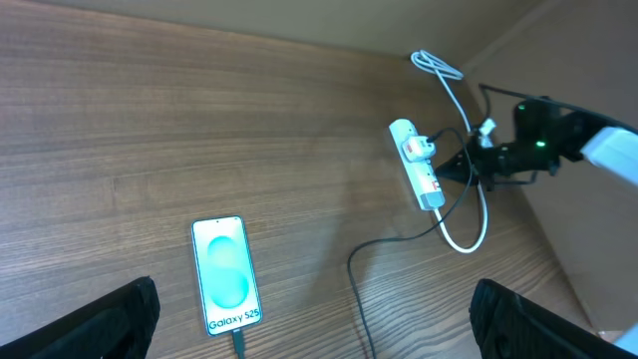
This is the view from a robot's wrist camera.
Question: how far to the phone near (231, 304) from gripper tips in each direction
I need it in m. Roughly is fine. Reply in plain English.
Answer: To land the fingertips on the phone near (231, 304), translate the gripper 0.11 m to the left, 0.25 m down and 0.23 m forward.

